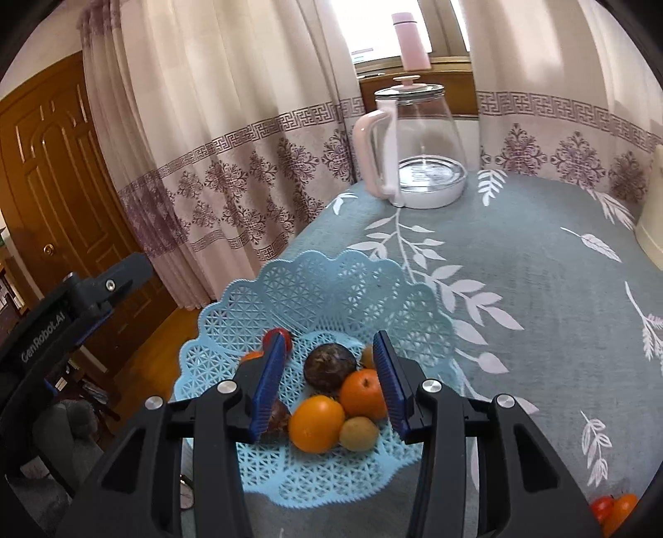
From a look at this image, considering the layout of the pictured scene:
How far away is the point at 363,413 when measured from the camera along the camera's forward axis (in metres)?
0.155

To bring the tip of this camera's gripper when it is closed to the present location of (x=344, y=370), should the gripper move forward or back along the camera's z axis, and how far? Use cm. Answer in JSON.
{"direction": "forward", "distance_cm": 5.5}

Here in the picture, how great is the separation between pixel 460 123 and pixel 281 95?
1.407ft

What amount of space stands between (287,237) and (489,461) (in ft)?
2.563

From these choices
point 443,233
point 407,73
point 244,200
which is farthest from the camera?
point 244,200

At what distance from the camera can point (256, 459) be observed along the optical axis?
140mm

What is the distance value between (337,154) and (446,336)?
52.5 cm

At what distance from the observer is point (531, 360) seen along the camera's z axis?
0.159 m

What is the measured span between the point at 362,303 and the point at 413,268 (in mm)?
83

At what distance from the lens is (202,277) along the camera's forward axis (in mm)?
1373

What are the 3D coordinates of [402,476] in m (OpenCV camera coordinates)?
(0.051, 0.141, 0.130)

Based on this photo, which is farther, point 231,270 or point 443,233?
point 231,270

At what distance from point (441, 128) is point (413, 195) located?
0.395 ft

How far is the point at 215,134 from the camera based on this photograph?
61.3 cm

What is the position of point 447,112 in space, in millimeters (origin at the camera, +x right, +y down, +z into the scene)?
(178, -242, 298)

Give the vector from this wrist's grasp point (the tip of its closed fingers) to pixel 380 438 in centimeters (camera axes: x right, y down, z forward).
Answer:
(3.4, 7.8, 1.8)

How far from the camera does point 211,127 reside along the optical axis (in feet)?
1.955

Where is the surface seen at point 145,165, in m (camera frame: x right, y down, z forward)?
(-0.938, -0.548, 0.966)

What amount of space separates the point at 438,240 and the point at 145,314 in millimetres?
1851

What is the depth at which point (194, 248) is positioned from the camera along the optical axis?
110.7cm

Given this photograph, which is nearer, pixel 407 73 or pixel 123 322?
pixel 407 73

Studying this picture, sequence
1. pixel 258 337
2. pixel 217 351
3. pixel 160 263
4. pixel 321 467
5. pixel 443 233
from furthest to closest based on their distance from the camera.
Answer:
1. pixel 160 263
2. pixel 443 233
3. pixel 258 337
4. pixel 217 351
5. pixel 321 467

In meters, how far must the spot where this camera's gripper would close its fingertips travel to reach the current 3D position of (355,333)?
0.109

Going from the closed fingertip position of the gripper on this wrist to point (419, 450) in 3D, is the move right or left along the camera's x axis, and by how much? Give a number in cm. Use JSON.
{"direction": "right", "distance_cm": 4.9}

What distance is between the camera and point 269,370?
8.8cm

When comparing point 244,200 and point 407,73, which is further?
point 244,200

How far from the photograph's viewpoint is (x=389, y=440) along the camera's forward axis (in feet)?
0.460
